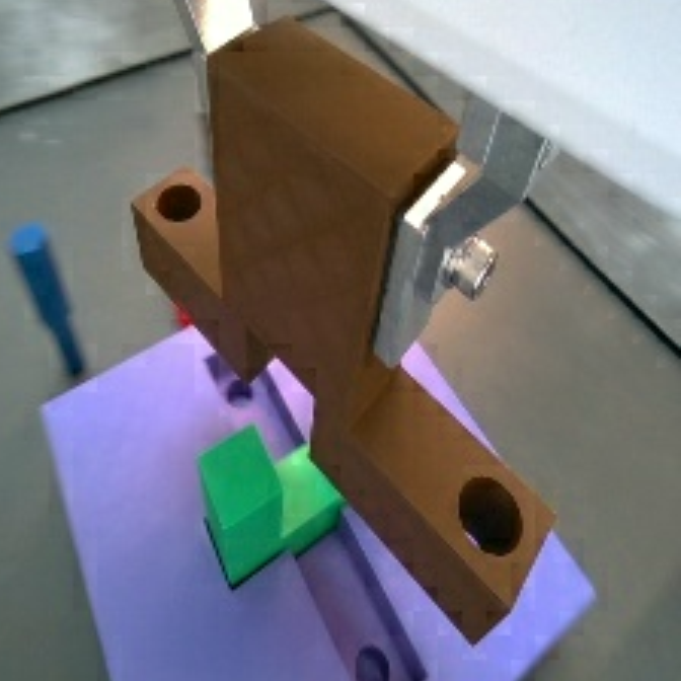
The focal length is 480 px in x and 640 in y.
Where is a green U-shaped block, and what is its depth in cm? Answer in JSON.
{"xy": [256, 509], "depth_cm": 20.6}
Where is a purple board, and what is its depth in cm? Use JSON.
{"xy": [183, 649], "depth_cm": 22.7}
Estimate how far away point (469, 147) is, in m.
0.10
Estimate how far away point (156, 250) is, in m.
0.22
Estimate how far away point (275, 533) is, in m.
0.23
